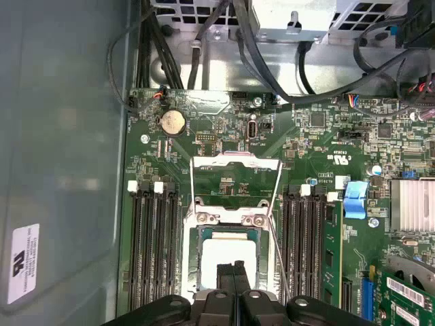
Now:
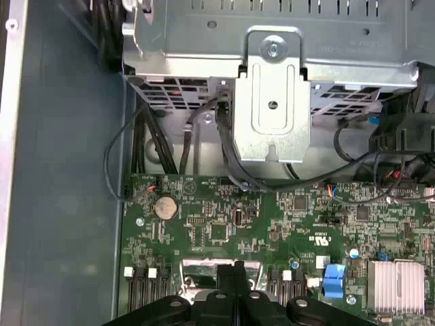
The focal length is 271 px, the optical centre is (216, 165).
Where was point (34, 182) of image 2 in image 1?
out of view
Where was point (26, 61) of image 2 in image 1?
out of view
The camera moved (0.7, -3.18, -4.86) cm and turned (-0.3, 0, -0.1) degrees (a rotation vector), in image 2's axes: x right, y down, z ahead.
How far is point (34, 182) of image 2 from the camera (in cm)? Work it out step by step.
Same point in image 1: out of view, so can't triangulate
Depth ≈ 11.8 cm
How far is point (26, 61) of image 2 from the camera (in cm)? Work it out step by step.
Same point in image 1: out of view, so can't triangulate
Depth ≈ 10.6 cm
